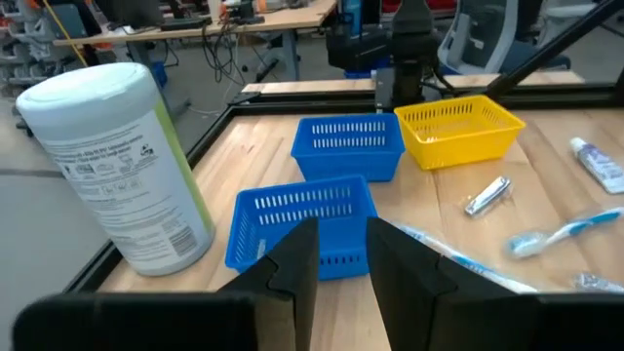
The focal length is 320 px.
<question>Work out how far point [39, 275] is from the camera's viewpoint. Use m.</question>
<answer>1.56m.</answer>
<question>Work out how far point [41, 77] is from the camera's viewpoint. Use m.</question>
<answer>2.39m.</answer>
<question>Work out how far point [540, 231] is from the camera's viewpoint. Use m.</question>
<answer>0.35m.</answer>
